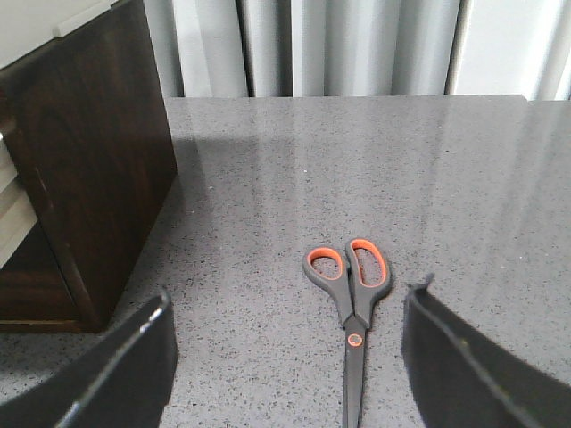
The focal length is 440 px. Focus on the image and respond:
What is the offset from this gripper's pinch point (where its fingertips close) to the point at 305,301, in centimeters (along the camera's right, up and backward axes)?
(1.3, -5.0, -25.1)

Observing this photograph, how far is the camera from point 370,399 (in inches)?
11.73

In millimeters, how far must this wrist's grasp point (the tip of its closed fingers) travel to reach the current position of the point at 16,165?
217

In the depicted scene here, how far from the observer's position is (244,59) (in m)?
0.726

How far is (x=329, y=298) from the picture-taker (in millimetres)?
371

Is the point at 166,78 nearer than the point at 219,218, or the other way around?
the point at 219,218

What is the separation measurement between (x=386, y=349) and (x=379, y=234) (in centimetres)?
13.7

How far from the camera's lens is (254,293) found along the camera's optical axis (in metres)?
0.378

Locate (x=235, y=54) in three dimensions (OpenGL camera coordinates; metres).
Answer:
(-0.086, 0.242, -0.708)

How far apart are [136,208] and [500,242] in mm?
349

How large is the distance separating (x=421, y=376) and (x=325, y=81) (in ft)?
2.268

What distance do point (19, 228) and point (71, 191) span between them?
4.5cm

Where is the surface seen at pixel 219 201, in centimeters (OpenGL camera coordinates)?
(-7.9, 0.4, -49.4)

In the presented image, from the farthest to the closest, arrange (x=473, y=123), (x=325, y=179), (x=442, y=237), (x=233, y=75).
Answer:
(x=233, y=75), (x=473, y=123), (x=325, y=179), (x=442, y=237)

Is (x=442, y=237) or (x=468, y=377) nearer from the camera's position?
(x=468, y=377)

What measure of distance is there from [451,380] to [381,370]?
25.2 centimetres

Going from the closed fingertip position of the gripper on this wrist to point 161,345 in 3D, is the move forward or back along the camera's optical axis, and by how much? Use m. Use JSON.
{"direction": "back", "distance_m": 0.022}

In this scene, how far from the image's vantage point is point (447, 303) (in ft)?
1.192

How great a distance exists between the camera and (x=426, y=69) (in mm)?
711

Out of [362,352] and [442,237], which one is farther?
[442,237]

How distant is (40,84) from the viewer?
0.262m

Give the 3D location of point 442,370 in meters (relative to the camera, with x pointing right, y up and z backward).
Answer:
(0.030, -0.032, -0.085)

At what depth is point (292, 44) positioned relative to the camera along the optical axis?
688mm

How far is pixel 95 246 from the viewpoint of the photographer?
32.9 centimetres

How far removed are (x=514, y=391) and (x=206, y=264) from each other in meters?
0.360

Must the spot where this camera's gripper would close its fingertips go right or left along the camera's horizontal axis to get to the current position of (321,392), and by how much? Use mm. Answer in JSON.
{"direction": "right", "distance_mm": 22}

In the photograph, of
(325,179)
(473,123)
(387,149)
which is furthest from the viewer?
(473,123)
